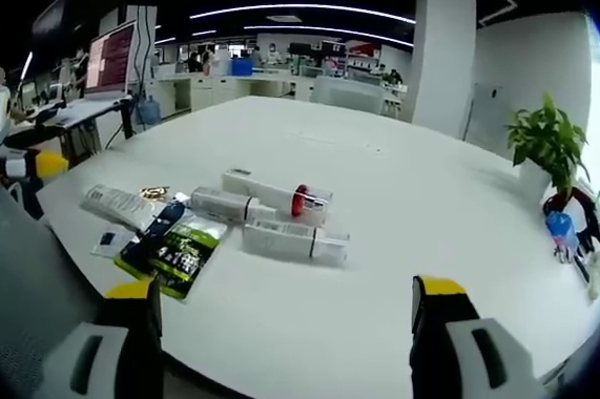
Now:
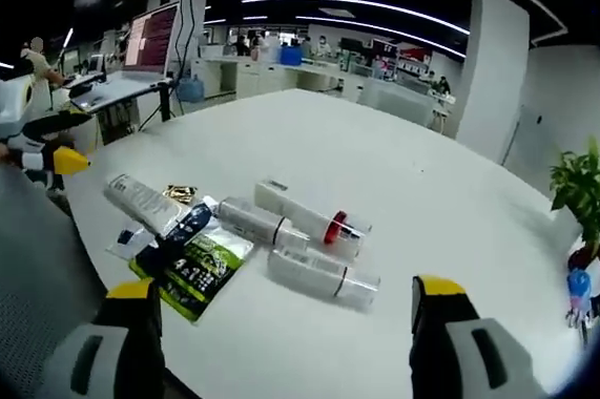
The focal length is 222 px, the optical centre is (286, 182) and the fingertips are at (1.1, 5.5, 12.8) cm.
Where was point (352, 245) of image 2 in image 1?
[317, 214]
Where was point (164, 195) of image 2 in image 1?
[139, 196]
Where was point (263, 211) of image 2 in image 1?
[231, 195]
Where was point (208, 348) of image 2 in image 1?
[198, 323]
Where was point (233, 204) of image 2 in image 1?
[204, 192]
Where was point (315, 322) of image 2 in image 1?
[295, 284]
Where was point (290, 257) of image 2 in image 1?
[262, 227]
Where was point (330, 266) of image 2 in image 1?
[300, 229]
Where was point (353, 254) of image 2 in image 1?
[320, 222]
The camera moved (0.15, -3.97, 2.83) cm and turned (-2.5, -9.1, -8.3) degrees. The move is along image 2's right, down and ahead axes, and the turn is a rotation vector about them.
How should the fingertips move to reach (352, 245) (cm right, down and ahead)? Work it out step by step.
Match in image 1: (317, 214)
Lens distortion: too large to triangulate
Depth by eye ≈ 25.3 cm
Right of the camera ≈ 7.9 cm
Down from the camera ≈ 7.7 cm
From the fingertips = (right, down, depth) - fingertips = (7.9, 7.7, 25.3) - (1.1, 5.5, 12.8) = (6.8, 2.2, 12.5) cm
Between the fingers? no
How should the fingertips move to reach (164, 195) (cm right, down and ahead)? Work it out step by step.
Match in image 1: (139, 196)
Lens distortion: too large to triangulate
Depth by eye ≈ 28.6 cm
Right of the camera ≈ -17.7 cm
Down from the camera ≈ 1.9 cm
From the fingertips = (right, down, depth) - fingertips = (-17.7, 1.9, 28.6) - (1.1, 5.5, 12.8) = (-18.8, -3.6, 15.8) cm
Between the fingers? no
